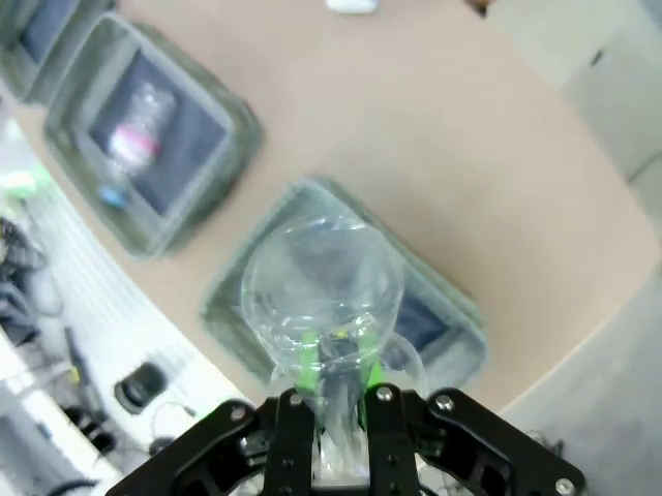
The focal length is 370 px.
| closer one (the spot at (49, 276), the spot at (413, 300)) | The spot at (413, 300) |
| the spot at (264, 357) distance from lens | 0.464 meters |
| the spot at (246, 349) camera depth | 0.452 meters |
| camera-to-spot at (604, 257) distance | 0.399 meters |
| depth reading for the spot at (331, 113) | 0.427 meters |
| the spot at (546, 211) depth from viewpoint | 0.403 meters |
